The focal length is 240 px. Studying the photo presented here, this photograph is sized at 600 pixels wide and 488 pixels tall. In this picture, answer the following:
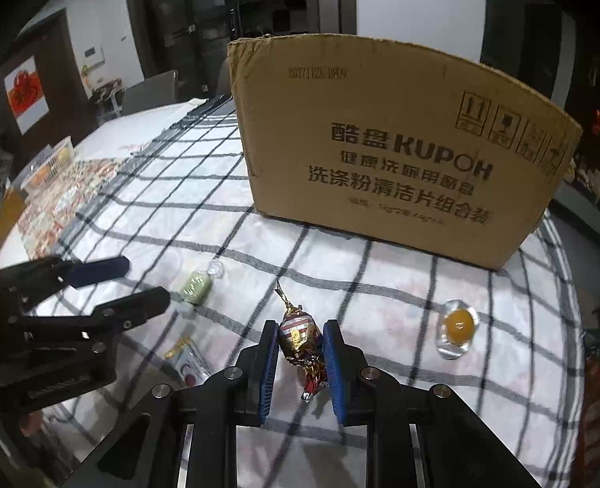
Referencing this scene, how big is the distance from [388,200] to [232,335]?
145mm

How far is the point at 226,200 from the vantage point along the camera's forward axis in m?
0.249

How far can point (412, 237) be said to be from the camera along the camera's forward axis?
18.0 centimetres

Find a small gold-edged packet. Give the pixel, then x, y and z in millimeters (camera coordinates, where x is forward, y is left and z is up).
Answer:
(185, 355), at (139, 78, -75)

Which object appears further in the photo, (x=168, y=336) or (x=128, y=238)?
(x=128, y=238)

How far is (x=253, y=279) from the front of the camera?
186 millimetres

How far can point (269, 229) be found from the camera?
0.713ft

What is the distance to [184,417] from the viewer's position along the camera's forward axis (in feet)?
0.186

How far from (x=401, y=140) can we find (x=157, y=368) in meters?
0.225

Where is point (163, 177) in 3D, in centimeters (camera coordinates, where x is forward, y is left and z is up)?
(30.1, 19.5, 10.0)

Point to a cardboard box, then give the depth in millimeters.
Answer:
(396, 149), 131 millimeters

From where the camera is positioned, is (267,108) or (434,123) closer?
(434,123)

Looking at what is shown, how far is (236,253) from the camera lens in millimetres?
203

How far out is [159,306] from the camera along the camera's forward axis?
0.131 meters

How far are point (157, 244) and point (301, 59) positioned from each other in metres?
0.209

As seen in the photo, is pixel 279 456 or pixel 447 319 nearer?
pixel 279 456

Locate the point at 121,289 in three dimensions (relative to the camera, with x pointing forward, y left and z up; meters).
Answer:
(0.186, 0.173, -0.041)

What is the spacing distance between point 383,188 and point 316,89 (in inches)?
3.10

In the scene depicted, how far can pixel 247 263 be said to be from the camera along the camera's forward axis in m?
0.195
